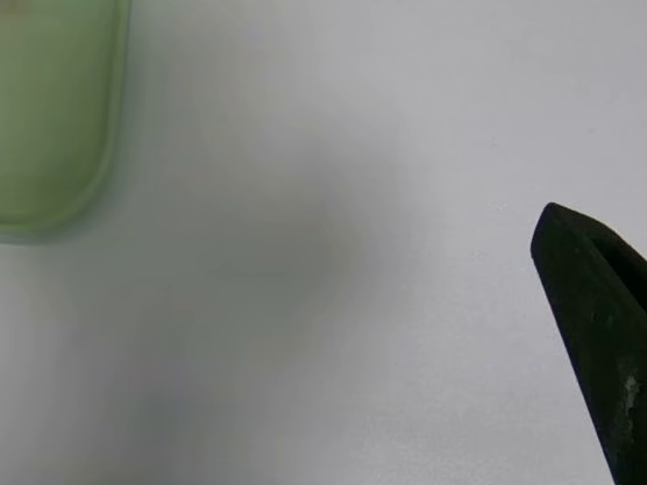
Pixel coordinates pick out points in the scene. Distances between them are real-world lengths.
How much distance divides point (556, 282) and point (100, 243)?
0.176m

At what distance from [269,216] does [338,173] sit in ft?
0.088

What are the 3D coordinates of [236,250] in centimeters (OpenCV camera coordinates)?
(-3.0, 0.3, 25.6)

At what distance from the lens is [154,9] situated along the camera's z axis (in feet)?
0.869

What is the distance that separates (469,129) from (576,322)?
0.513ft

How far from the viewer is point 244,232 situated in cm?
25.7

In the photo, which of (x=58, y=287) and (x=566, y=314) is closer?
(x=566, y=314)

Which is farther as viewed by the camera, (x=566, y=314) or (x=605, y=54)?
(x=605, y=54)

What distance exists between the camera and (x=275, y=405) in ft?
0.823

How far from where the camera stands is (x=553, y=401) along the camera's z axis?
0.826 feet

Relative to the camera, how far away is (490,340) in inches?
9.99

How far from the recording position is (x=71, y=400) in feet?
0.822

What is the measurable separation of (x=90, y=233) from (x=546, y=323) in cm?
15.3

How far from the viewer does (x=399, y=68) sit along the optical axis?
0.862 feet

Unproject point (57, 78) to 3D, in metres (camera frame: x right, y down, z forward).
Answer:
(-0.096, -0.059, 0.261)

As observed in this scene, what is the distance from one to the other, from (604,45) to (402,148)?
0.071 metres

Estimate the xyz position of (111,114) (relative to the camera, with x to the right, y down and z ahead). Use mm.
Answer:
(-75, -45, 258)

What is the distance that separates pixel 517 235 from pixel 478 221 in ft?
0.041

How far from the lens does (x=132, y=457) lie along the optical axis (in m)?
0.249

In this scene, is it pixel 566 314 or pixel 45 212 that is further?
pixel 45 212

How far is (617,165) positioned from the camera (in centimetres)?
26.0
